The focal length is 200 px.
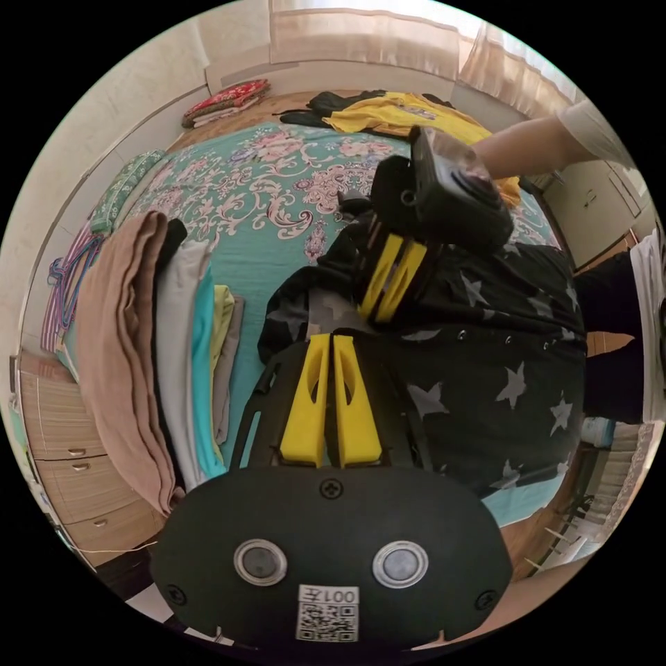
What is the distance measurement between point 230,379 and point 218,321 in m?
0.10

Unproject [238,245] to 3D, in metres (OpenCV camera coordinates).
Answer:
(-0.190, -0.180, 0.333)

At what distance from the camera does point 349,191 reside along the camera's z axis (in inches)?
13.43

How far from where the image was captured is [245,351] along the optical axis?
28.8 cm

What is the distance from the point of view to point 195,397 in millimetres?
181

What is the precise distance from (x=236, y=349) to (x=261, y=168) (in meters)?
0.49

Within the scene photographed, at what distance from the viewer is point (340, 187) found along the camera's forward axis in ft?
1.15

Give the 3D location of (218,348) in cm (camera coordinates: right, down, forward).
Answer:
(-17.2, 1.6, 25.9)

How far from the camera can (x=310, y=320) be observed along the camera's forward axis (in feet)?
0.94

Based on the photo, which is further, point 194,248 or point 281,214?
point 281,214

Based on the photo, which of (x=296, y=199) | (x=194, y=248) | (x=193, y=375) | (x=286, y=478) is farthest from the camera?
(x=296, y=199)

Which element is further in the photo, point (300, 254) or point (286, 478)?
point (300, 254)

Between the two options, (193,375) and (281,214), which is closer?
(193,375)

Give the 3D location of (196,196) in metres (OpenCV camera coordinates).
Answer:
(-0.401, -0.408, 0.390)

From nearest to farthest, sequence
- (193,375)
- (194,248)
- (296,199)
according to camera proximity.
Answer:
(194,248) → (193,375) → (296,199)

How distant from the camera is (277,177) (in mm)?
374

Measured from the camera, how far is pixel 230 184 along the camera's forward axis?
38.6cm

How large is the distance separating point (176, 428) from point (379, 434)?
0.587 ft

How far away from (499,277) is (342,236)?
0.30 metres

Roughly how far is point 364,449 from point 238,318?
288mm

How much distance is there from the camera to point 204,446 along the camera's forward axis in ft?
0.60

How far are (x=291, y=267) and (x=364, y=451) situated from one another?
0.31 meters

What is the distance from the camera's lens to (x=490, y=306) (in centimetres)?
26.6
